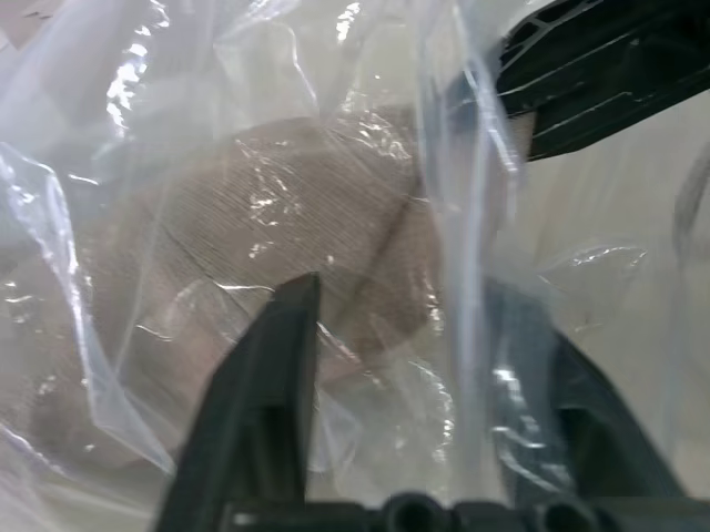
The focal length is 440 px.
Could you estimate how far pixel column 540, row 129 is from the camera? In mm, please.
around 105 millimetres
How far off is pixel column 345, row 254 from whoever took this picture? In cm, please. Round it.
around 11 centimetres
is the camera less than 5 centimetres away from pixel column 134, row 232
no
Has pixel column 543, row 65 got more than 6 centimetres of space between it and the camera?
yes
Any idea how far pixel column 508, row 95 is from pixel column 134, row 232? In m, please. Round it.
around 0.10 metres
